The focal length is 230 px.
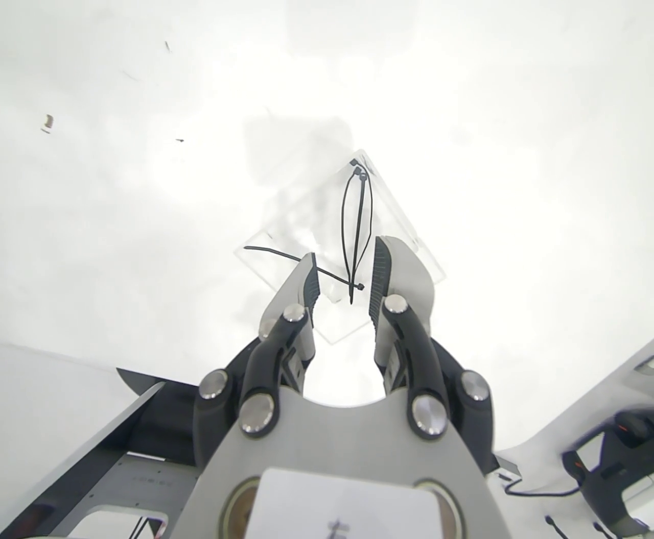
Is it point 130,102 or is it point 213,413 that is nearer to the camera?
point 213,413

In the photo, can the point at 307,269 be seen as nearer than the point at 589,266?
Yes

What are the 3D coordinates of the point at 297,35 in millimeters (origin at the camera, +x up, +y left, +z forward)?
(117, 27, 124)

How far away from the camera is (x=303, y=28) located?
0.402 ft

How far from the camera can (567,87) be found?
0.443 ft

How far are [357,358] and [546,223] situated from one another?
0.647 feet

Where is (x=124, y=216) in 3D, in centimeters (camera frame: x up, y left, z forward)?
(2.5, 16.0, 16.4)

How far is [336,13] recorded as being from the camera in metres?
0.12

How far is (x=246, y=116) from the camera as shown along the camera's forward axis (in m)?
0.14

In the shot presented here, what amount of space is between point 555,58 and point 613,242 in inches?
5.71

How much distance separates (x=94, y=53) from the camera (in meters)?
0.12

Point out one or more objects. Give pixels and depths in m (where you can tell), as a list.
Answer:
- clear square plastic sheet [307, 214]
- white table [511, 128]: 0.144 m
- zip tie [342, 220]
- clear plate [399, 224]

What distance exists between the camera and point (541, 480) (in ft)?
5.40

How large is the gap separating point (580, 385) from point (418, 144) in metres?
0.32

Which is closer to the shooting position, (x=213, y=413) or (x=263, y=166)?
(x=213, y=413)

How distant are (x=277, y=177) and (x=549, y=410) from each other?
0.39 m

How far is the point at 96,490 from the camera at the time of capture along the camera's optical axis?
405mm

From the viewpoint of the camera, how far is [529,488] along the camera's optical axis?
1.70 m
